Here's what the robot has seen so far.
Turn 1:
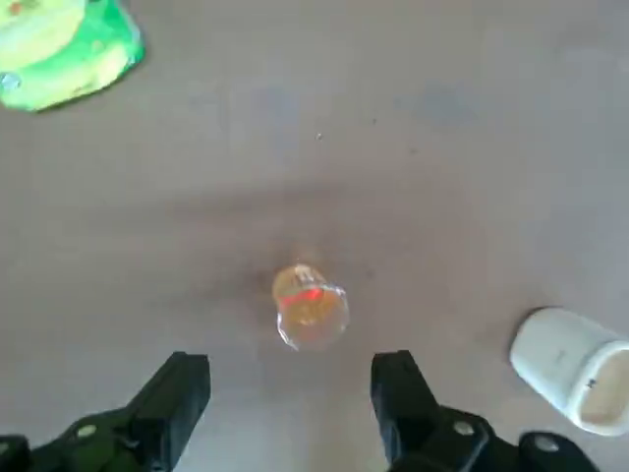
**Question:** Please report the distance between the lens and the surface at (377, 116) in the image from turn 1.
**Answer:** 469 mm

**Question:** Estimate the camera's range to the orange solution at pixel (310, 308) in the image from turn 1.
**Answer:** 479 mm

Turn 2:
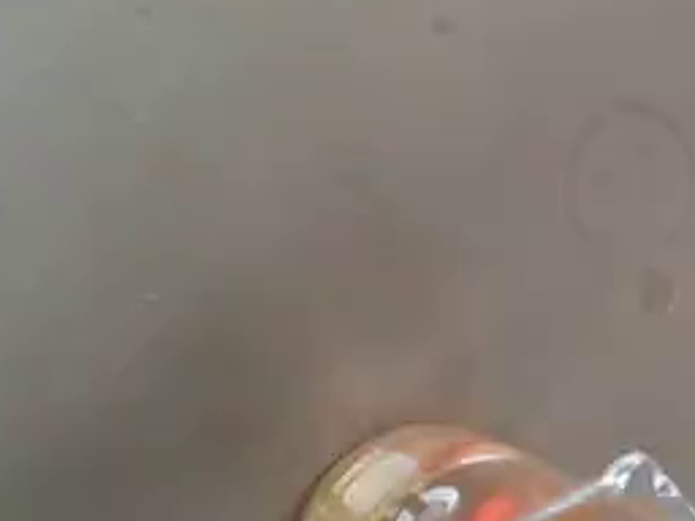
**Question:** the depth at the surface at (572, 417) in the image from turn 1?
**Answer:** 491 mm

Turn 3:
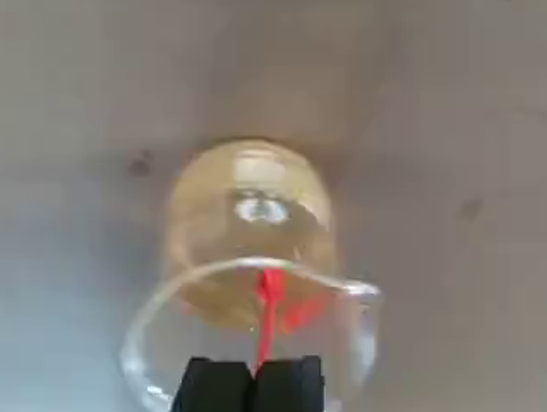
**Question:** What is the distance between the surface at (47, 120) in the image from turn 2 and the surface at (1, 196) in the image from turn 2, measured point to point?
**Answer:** 20 mm

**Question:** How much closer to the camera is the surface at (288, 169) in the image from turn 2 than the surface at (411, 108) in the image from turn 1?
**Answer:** 209 mm

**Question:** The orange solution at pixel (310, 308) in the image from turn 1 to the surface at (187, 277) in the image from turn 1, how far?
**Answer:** 157 mm

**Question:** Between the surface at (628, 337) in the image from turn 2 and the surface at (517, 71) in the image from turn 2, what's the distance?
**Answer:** 82 mm

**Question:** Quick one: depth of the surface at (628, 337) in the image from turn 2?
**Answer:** 297 mm

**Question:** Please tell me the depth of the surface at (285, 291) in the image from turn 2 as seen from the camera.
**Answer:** 268 mm

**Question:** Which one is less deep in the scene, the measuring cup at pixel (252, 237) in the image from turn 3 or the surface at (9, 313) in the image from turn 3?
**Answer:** the measuring cup at pixel (252, 237) in the image from turn 3

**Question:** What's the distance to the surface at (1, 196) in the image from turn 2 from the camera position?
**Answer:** 248 mm

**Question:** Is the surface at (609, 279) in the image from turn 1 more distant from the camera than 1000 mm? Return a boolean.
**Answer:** false

